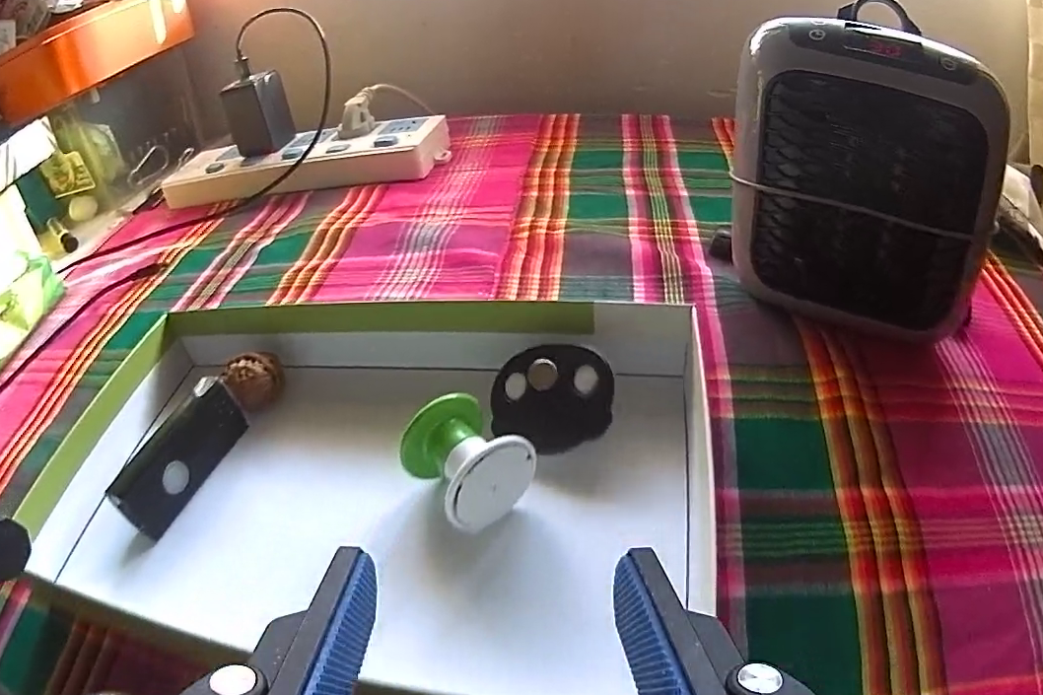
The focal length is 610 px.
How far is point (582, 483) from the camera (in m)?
0.20
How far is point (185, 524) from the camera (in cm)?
21.2
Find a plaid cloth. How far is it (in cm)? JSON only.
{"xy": [967, 521], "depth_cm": 16.4}
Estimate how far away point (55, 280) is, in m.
0.37
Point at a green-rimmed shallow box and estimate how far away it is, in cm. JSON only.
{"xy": [496, 627], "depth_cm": 17.0}
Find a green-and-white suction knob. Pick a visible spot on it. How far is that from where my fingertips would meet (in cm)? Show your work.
Where the fingertips would meet: pixel (493, 577), depth ≈ 12.9 cm
Green-and-white suction knob: pixel (485, 476), depth ≈ 18.0 cm
Ahead = object depth - fingertip depth = 18.0 - 12.9 = 5.1 cm
Right of the fingertips ≈ -0.2 cm
Down from the fingertips ≈ -1.7 cm
Total distance = √(ahead² + right² + down²) = √(5.1² + (-0.2)² + (-1.7)²) = 5.4 cm
